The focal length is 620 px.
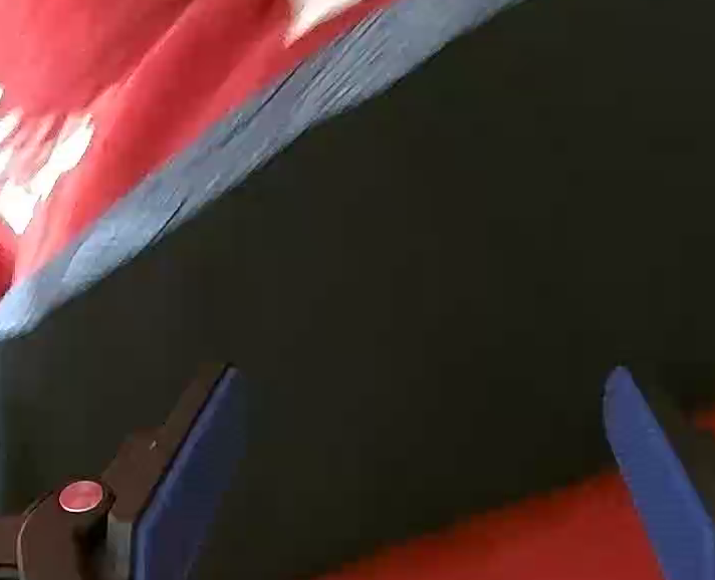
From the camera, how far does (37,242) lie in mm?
386

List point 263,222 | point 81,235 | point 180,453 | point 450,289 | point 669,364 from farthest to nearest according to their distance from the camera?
1. point 81,235
2. point 263,222
3. point 450,289
4. point 669,364
5. point 180,453

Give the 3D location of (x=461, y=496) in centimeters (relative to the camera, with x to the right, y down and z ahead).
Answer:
(2.8, 6.0, 17.0)

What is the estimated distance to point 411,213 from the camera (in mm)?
189

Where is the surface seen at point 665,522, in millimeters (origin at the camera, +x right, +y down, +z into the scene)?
(46, 37, 82)

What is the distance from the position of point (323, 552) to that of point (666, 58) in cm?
18.4

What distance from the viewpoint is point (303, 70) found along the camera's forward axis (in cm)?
21.5

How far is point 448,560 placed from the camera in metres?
0.170

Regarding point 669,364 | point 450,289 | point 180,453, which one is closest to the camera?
point 180,453

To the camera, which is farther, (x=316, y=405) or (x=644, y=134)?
(x=316, y=405)

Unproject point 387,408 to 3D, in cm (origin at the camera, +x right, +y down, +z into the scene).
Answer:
(0.8, 3.6, 18.6)

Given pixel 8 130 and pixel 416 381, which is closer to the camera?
pixel 416 381

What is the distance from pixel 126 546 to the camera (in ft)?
0.243

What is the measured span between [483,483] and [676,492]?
3.65 inches

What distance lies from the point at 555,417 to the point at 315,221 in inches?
4.02

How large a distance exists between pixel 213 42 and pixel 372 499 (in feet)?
0.706

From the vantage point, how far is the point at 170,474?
88 millimetres

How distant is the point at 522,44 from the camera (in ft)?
0.564

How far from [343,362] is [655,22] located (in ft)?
0.462

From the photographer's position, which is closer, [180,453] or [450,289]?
[180,453]

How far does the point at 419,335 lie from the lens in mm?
183

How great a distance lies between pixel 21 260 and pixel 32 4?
217 mm

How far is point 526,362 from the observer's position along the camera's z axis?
164 millimetres
